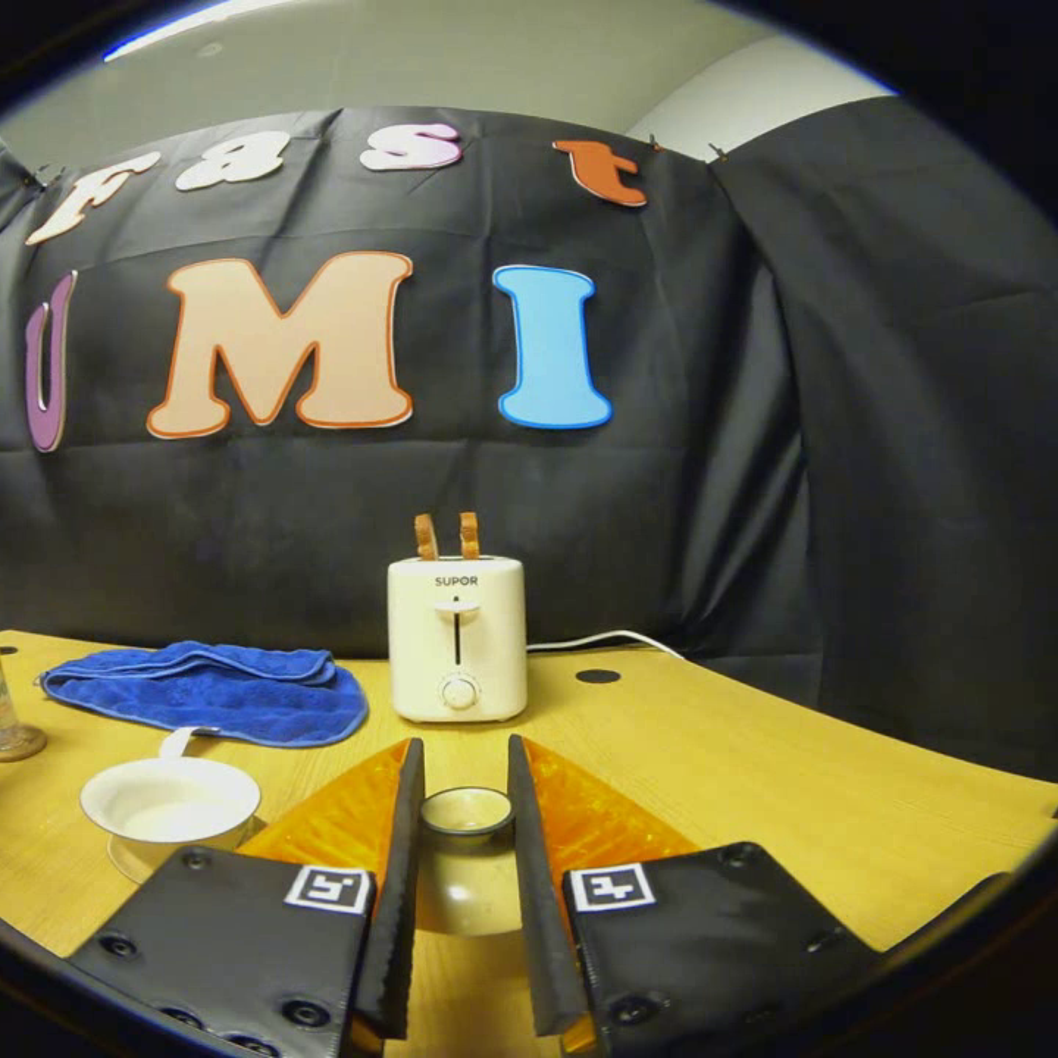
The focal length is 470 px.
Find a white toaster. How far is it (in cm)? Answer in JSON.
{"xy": [453, 597], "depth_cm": 44.3}
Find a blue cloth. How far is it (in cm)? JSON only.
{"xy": [276, 695], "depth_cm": 46.6}
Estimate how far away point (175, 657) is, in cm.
47.2
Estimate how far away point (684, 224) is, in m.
0.710
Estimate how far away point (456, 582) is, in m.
0.443
